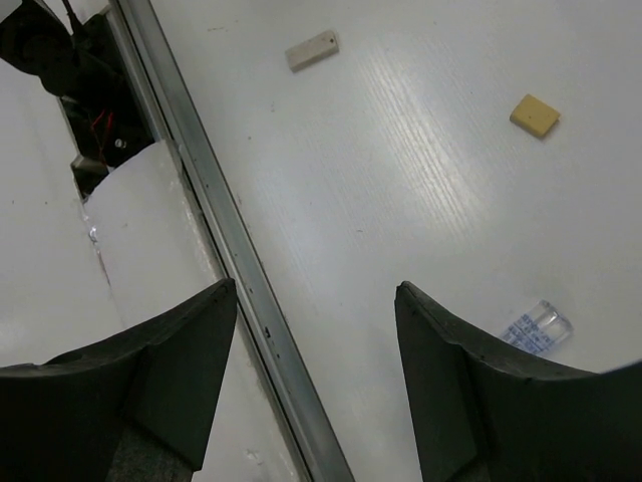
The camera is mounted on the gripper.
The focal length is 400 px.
The breadth of the tan eraser is about 0.034 m.
The camera sees the tan eraser at a depth of 0.327 m.
The depth at the pale block is 0.399 m.
Comparing how far the metal rail and the tube are from the camera, the farther is the metal rail.
